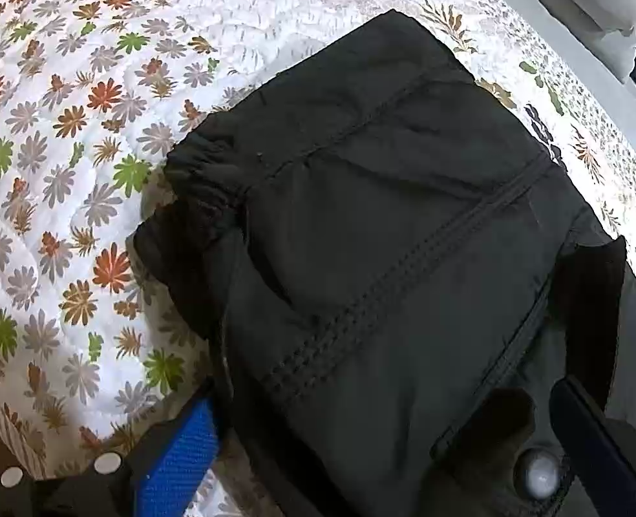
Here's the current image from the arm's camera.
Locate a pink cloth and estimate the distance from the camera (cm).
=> not found
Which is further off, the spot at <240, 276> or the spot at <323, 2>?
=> the spot at <323, 2>
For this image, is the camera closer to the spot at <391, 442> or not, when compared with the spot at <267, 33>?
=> yes
